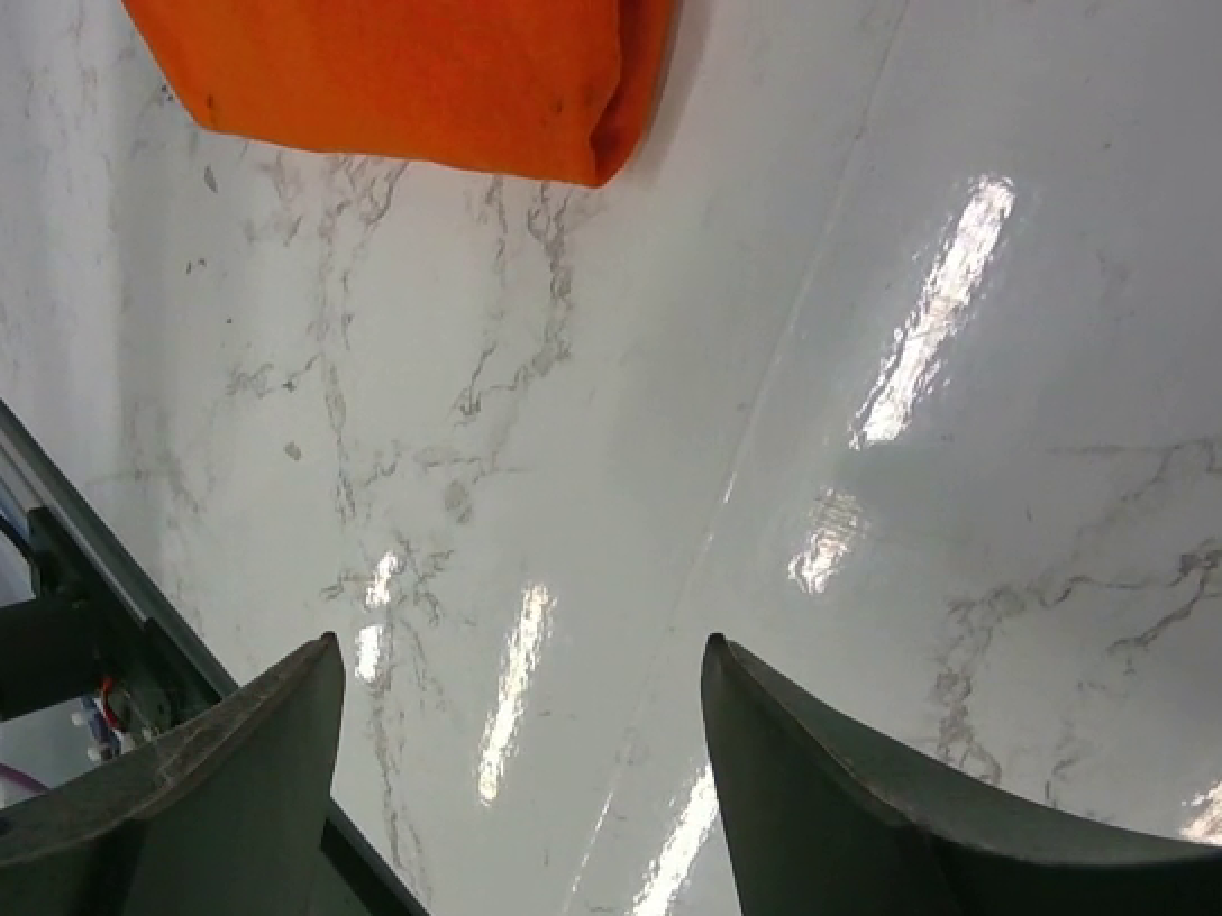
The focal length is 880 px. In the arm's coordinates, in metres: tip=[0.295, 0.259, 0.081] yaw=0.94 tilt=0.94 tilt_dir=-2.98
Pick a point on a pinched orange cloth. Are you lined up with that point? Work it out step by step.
Pinched orange cloth: at (522, 88)
Where the gripper would land if it went straight down: (741, 572)
Gap right in the picture ≈ -0.039 m
Gap up in the picture ≈ 0.103 m
Picture right, in the arm's axes = (cos(yaw), sin(yaw)) = (cos(0.94), sin(0.94)) = (0.590, 0.808)
Picture up, in the arm's axes = (-sin(yaw), cos(yaw)) = (-0.808, 0.590)
Move = gap right * picture right + gap up * picture up = -0.039 * (0.590, 0.808) + 0.103 * (-0.808, 0.590) = (-0.106, 0.029) m
Target = tip + move = (0.295, 0.259) + (-0.106, 0.029) = (0.189, 0.288) m
Distance to move = sqrt((-0.106)^2 + 0.029^2) = 0.110 m
Lined up (within 0.02 m)? 0.110 >= 0.02, so no
